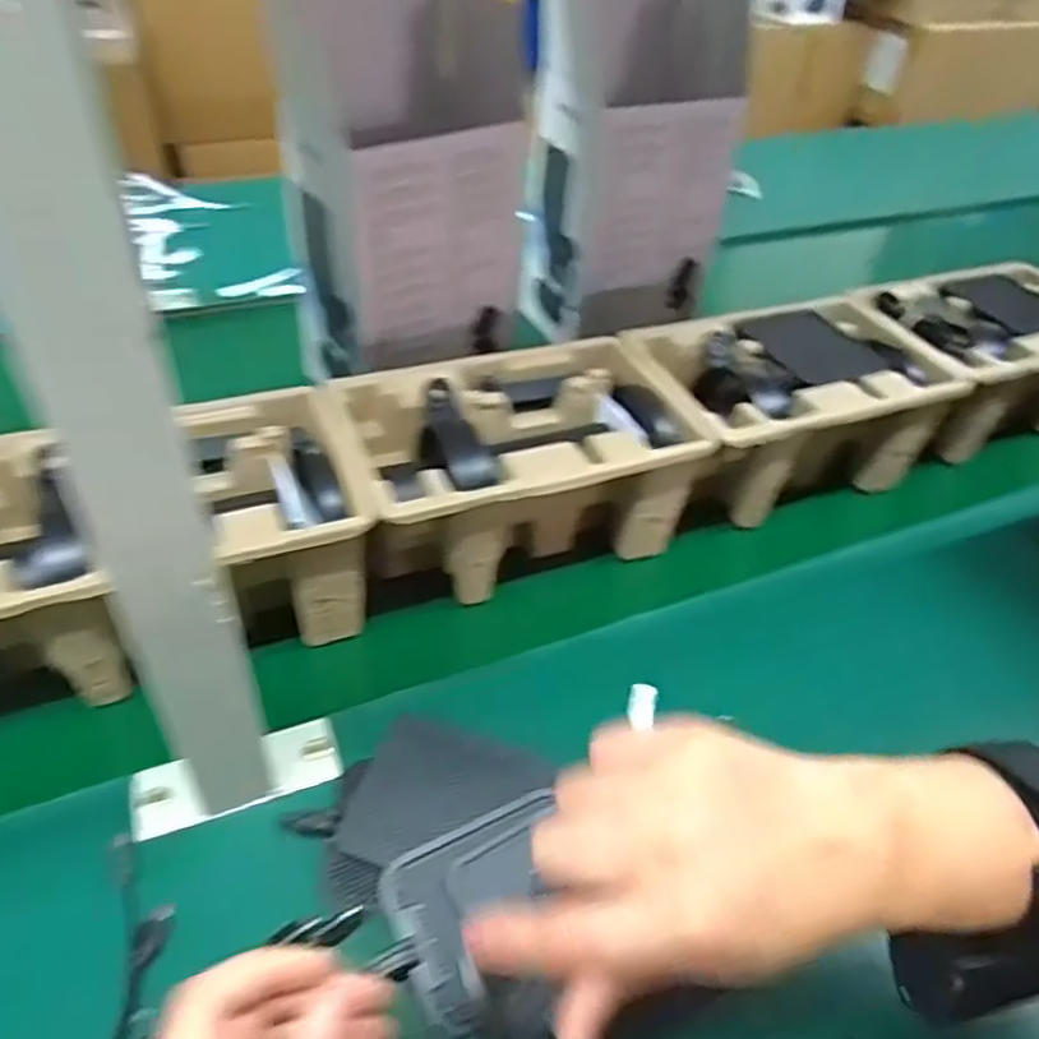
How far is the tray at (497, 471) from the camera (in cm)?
55.5
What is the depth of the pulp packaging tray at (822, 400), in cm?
63.0
